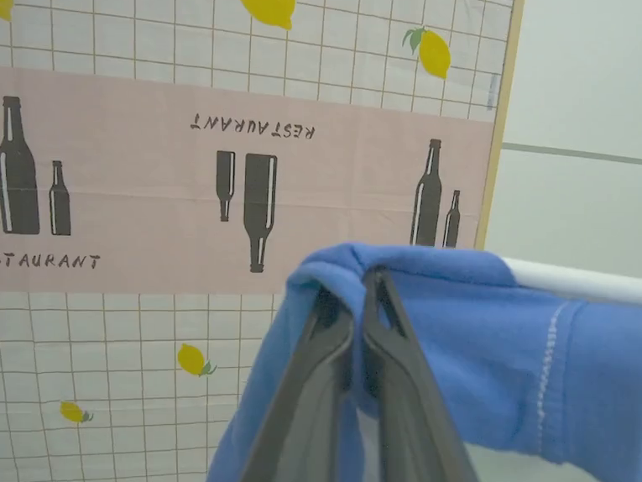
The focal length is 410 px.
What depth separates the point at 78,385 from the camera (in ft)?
1.756

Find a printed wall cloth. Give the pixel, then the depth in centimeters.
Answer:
[57, 170], 46.2 centimeters

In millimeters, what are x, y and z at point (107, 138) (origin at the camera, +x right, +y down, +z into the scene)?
(-237, -114, 465)

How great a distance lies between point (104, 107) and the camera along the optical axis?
45.6cm

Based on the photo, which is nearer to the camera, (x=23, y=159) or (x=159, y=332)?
(x=23, y=159)

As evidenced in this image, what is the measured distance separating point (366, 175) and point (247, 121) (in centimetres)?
15.8

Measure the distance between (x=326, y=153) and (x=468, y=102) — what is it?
19.6cm

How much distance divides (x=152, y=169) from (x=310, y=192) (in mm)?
187

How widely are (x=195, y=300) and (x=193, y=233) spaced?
8.8 centimetres

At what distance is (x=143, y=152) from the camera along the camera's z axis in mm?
475

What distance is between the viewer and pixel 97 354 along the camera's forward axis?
1.735 feet

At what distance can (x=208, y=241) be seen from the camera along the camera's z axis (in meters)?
0.514

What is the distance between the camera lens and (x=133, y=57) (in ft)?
1.467

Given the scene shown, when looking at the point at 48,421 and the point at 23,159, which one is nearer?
the point at 23,159

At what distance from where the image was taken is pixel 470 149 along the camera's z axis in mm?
535

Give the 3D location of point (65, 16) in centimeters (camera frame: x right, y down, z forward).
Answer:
(-26.2, -23.1, 42.6)

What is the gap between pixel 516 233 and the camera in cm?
62.7

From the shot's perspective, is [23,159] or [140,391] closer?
[23,159]
